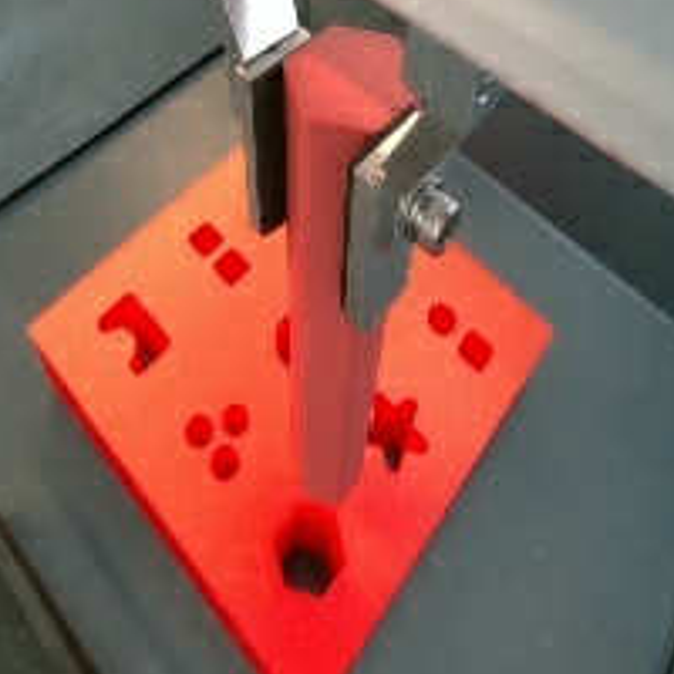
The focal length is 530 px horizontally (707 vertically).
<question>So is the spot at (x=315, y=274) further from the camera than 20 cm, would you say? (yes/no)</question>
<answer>No.</answer>
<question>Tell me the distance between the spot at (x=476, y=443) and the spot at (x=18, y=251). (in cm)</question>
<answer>34.1 cm.</answer>
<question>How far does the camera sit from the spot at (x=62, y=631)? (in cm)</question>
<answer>23.4 cm.</answer>
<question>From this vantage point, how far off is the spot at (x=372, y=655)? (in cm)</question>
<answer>29.0 cm.</answer>
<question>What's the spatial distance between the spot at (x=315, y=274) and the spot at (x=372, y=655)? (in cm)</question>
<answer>20.0 cm.</answer>
